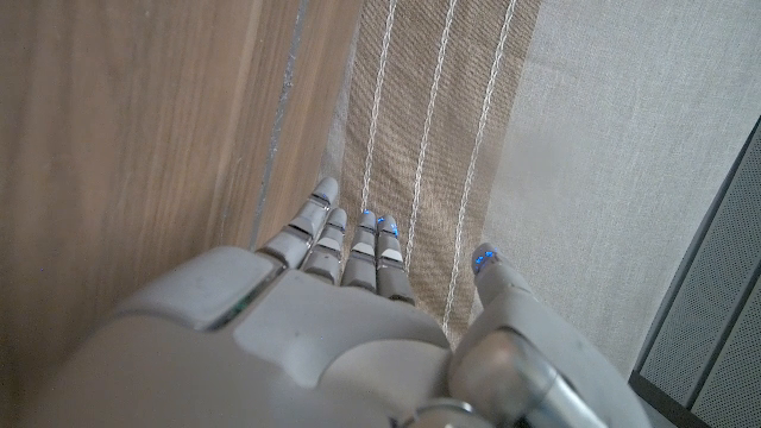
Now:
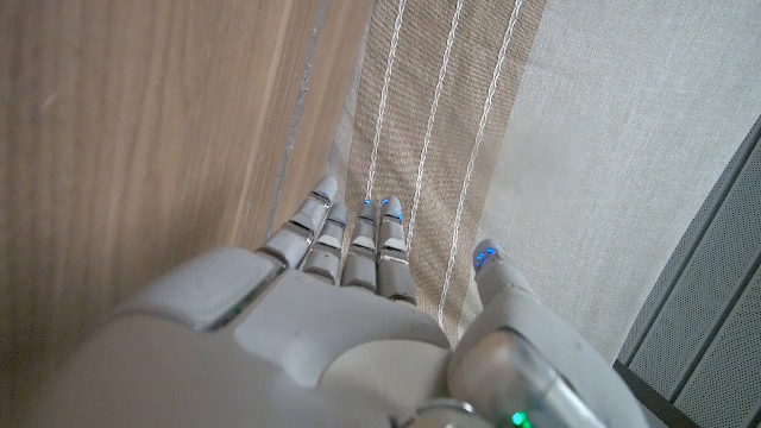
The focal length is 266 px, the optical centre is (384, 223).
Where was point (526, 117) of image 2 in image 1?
[526, 115]
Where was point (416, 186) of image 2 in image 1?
[415, 192]
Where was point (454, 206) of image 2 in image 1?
[456, 211]
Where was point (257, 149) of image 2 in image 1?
[231, 148]
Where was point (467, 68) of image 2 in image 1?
[464, 66]
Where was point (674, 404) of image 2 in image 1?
[691, 411]
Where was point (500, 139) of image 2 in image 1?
[500, 140]
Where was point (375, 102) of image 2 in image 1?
[367, 105]
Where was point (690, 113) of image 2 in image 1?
[695, 105]
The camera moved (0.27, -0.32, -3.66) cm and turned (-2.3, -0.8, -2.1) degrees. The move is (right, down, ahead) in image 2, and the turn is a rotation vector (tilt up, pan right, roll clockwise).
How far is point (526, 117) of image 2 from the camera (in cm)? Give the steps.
In image 1: (526, 115)
Lens distortion: small, but non-square pixels can throw off triangulation
Estimated depth ≈ 54.6 cm
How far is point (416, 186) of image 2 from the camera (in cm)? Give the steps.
In image 1: (415, 192)
Lens distortion: small
Corrected for the turn = (415, 192) rotated by (2.3, 0.8, 2.1) degrees = (420, 182)
Parallax in x = 420 − 416 = 4 px, too small to triangulate
Estimated depth ≈ 57.2 cm
